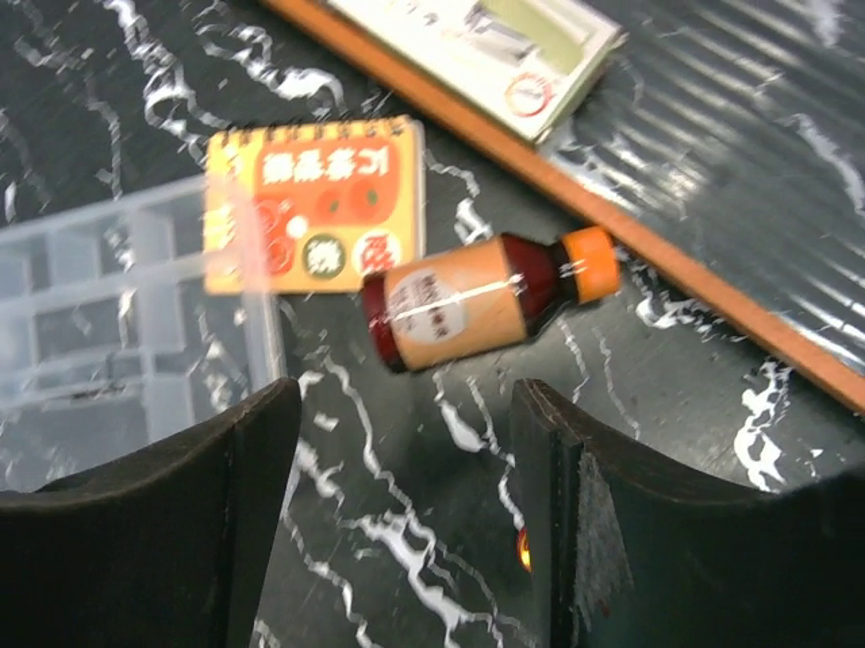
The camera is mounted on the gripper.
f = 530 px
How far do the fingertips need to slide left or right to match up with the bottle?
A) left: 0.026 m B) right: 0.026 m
B
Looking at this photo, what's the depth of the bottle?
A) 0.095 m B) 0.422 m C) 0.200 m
C
